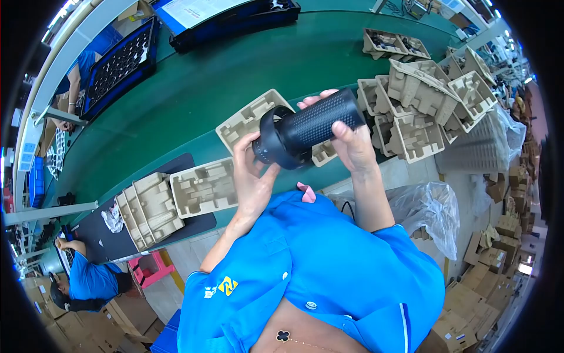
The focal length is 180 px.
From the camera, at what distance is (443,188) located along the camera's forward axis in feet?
1.67

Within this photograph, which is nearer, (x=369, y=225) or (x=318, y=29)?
(x=369, y=225)

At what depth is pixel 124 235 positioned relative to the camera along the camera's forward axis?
609 millimetres

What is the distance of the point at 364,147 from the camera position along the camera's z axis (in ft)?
0.73

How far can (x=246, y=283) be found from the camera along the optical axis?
0.19 meters

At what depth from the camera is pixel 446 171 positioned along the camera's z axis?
48.26 inches

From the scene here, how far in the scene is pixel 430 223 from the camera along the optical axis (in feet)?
1.53

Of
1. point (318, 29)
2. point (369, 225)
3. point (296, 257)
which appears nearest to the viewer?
point (296, 257)

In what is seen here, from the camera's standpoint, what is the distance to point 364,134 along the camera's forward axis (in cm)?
23.2

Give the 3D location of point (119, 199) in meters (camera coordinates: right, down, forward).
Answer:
(-0.569, 0.069, 0.457)

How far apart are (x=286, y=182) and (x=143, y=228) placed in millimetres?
535

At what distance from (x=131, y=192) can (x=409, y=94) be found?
90.4cm

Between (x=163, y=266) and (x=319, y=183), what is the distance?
148.0cm

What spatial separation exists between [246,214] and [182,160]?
0.46 m

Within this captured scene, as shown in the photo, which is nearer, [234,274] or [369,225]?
[234,274]

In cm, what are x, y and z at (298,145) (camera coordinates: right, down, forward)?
(2.9, -4.7, 24.7)

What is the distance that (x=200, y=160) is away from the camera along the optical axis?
24.33 inches

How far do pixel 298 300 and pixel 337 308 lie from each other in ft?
0.14

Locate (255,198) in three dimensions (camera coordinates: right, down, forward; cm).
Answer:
(-3.6, 3.1, 28.6)

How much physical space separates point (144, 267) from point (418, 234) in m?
2.30

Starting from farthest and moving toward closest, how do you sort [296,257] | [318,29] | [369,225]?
[318,29] → [369,225] → [296,257]

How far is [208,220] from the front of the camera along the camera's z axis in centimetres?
60.1
